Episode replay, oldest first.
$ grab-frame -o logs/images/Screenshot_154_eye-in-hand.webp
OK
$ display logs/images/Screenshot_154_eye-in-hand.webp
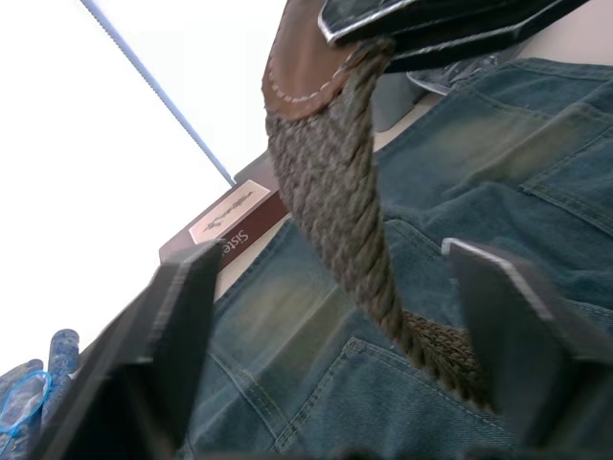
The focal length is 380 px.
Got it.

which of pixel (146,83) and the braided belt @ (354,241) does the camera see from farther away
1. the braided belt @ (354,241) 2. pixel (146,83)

2

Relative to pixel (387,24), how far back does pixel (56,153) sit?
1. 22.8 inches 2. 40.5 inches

1

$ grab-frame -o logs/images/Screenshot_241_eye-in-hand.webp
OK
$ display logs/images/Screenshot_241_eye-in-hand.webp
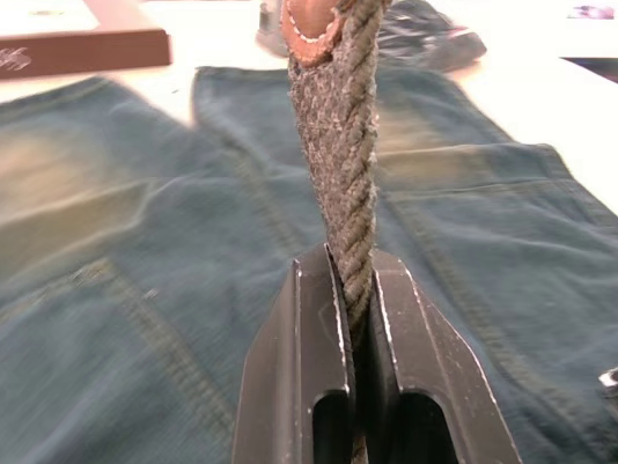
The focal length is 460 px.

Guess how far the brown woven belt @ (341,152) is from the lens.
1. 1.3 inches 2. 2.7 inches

2

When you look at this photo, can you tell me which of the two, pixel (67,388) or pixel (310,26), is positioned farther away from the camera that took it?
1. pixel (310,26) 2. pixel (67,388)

2

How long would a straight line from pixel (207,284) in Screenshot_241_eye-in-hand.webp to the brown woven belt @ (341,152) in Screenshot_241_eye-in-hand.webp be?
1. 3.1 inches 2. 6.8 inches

2

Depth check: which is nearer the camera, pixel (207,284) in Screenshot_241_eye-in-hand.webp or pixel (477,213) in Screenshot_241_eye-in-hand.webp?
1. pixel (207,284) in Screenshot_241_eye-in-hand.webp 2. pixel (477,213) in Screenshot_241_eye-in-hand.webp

1

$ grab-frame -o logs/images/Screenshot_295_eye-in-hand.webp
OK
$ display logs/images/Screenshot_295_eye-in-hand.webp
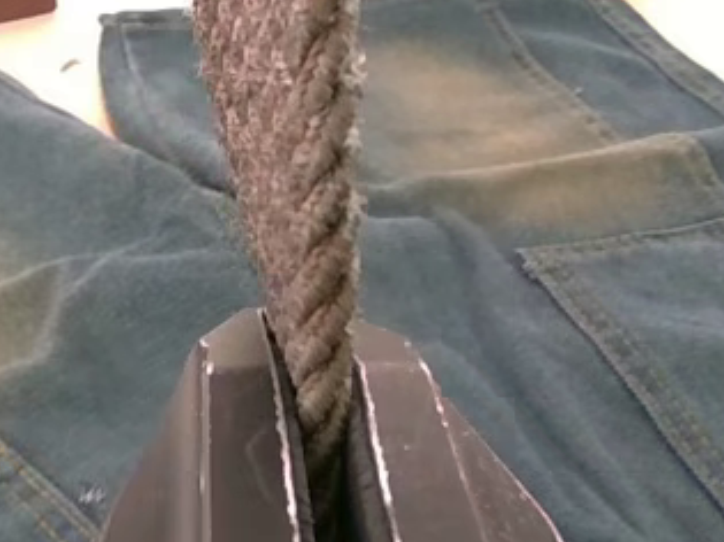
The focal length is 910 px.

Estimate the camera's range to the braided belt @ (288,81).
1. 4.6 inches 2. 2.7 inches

2

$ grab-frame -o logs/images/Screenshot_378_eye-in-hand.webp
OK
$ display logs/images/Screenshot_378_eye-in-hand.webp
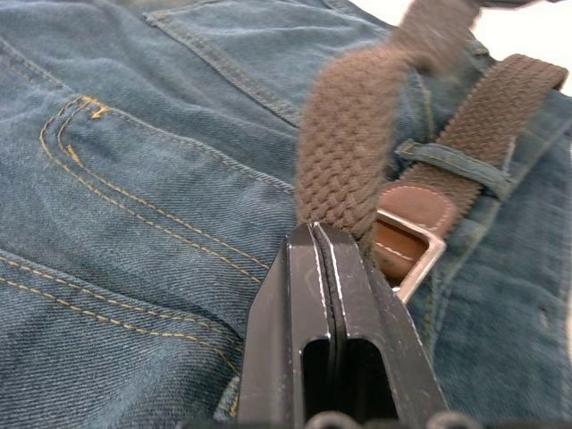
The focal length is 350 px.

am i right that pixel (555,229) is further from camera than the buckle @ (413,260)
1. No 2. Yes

2

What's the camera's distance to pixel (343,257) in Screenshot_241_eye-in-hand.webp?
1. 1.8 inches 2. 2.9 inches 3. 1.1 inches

2

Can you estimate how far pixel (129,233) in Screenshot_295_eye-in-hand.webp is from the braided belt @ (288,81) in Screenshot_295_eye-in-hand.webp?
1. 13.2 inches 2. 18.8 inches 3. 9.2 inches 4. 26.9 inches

3

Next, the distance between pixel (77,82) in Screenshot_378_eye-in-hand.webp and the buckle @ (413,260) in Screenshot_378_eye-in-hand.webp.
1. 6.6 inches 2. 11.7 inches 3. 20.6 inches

1

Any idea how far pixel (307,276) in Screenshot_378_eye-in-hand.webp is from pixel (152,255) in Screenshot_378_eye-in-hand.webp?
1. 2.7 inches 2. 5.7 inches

1

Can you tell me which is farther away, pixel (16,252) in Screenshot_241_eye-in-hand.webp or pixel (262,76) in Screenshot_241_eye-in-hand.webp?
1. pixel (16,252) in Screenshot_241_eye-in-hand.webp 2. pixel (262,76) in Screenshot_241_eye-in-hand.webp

2

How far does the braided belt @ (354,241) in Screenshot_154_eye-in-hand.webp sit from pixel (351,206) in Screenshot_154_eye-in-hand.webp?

0.3 inches.

